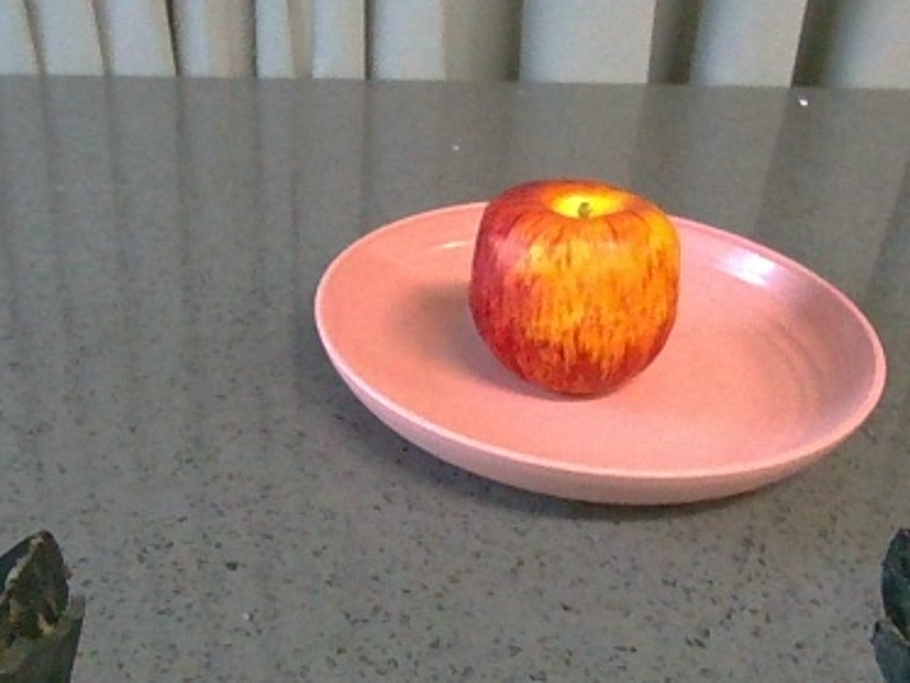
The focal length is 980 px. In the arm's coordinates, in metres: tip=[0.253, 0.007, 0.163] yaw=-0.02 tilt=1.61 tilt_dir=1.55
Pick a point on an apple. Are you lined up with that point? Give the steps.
Apple: at (576, 286)
Where the gripper would land, going straight down: below the picture
Error right in the picture ≈ 0.058 m
Error up in the picture ≈ 0.193 m
Picture right, in the arm's axes = (cos(yaw), sin(yaw)) = (cos(-0.02), sin(-0.02)) = (1.000, -0.020)
Picture up, in the arm's axes = (-sin(yaw), cos(yaw)) = (0.020, 1.000)
Move = error right × picture right + error up × picture up = 0.058 × (1.000, -0.020) + 0.193 × (0.020, 1.000) = (0.062, 0.192) m
Goal = tip + move = (0.253, 0.007) + (0.062, 0.192) = (0.315, 0.199) m
Distance to move = √(0.062² + 0.192²) = 0.202 m
Lined up (within 0.02 m)? 0.202 ≥ 0.02, so no
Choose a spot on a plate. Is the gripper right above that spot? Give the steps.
Plate: at (759, 413)
Where the gripper would land, going straight down: below the picture
Error right in the picture ≈ 0.128 m
Error up in the picture ≈ 0.200 m
Picture right, in the arm's axes = (cos(yaw), sin(yaw)) = (cos(-0.02), sin(-0.02)) = (1.000, -0.020)
Picture up, in the arm's axes = (-sin(yaw), cos(yaw)) = (0.020, 1.000)
Move = error right × picture right + error up × picture up = 0.128 × (1.000, -0.020) + 0.200 × (0.020, 1.000) = (0.132, 0.197) m
Goal = tip + move = (0.253, 0.007) + (0.132, 0.197) = (0.385, 0.204) m
Distance to move = √(0.132² + 0.197²) = 0.237 m
Lined up (within 0.02 m)? 0.237 ≥ 0.02, so no
